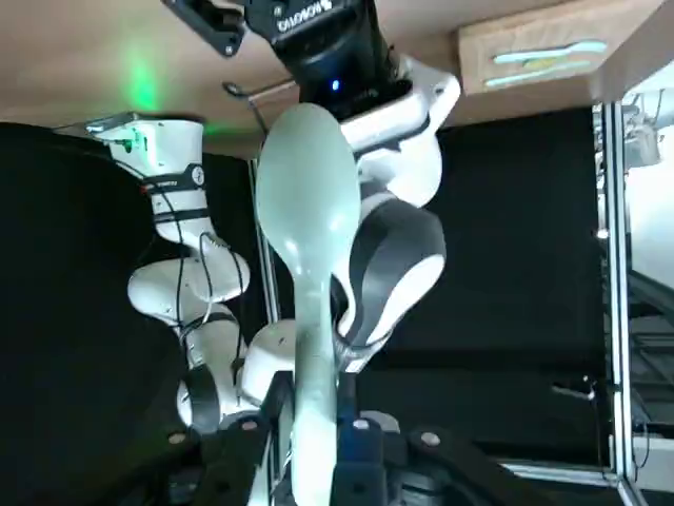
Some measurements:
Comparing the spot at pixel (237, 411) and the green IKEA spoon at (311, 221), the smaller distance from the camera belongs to the green IKEA spoon at (311, 221).
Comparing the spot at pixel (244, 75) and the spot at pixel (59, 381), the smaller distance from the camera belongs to the spot at pixel (244, 75).
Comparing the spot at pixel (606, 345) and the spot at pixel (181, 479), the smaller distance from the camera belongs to the spot at pixel (181, 479).
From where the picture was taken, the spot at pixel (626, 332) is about 117.0 cm away.
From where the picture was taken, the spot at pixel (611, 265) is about 116.7 cm away.
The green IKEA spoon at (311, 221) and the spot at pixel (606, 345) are 136.5 cm apart.
